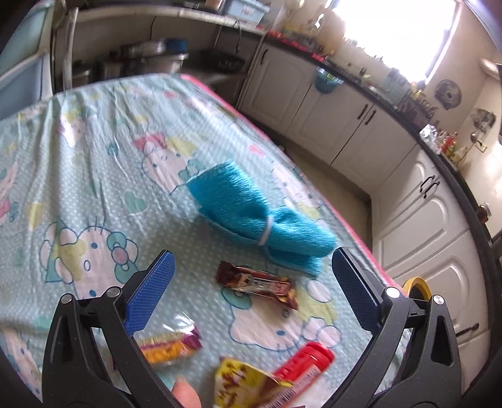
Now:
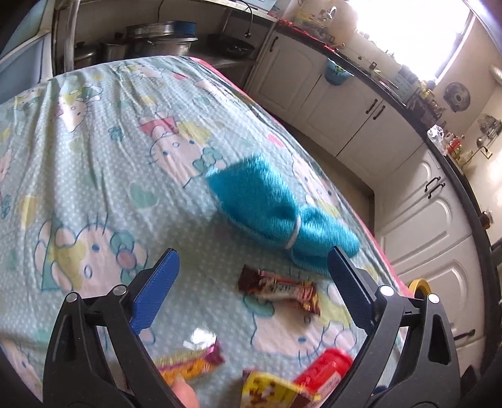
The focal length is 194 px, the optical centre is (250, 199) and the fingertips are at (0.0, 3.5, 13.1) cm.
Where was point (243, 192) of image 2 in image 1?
[217, 195]
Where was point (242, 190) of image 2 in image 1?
[216, 194]
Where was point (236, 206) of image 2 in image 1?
[211, 208]
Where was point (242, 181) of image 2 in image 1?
[215, 185]
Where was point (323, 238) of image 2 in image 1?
[294, 236]
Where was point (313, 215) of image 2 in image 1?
[286, 215]
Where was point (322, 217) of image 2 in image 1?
[296, 216]
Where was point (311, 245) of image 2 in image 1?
[283, 242]
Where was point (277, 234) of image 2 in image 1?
[249, 233]
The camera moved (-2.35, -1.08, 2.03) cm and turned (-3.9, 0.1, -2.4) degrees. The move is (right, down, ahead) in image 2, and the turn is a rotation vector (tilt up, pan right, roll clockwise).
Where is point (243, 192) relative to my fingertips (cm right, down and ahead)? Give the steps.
Match in image 1: (217, 195)
Lens distortion: small
Without the rotation = (217, 195) rotated by (3.9, -0.1, 2.4) degrees = (217, 180)
Parallax in x = 217 - 243 = -26 px
Pixels from centre = 217 - 250 = -33 px
Depth = (focal length × move right - pixels from centre × move ahead) / parallax = (194 × (-2.35) - (-33) × 2.03) / (-26) = (-455.9 - (-66.99)) / (-26) = -388.91 / (-26) = 15.0 cm
Right of the camera = (x - centre x) × depth / focal length = (243 - 250) × 15.0 / 194 = -0.5 cm
Down from the camera = (y - centre y) × depth / focal length = (192 - 199) × 15.0 / 194 = -0.5 cm
From the fingertips = (right, down, depth) - fingertips = (-0.5, -0.5, 15.0) - (0.0, 3.5, 13.1) = (-0.5, -4.0, 1.9) cm
Between the fingers? no
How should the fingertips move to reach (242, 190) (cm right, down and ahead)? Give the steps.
Match in image 1: (216, 194)
Lens distortion: small
Without the rotation = (216, 194) rotated by (3.9, -0.1, 2.4) degrees = (216, 179)
Parallax in x = 216 - 242 = -26 px
Pixels from centre = 216 - 250 = -34 px
Depth = (focal length × move right - pixels from centre × move ahead) / parallax = (194 × (-2.35) - (-34) × 2.03) / (-26) = (-455.9 - (-69.02)) / (-26) = -386.88 / (-26) = 14.9 cm
Right of the camera = (x - centre x) × depth / focal length = (242 - 250) × 14.9 / 194 = -0.6 cm
Down from the camera = (y - centre y) × depth / focal length = (190 - 199) × 14.9 / 194 = -0.7 cm
From the fingertips = (right, down, depth) - fingertips = (-0.6, -0.7, 14.9) - (0.0, 3.5, 13.1) = (-0.6, -4.2, 1.8) cm
Between the fingers? no
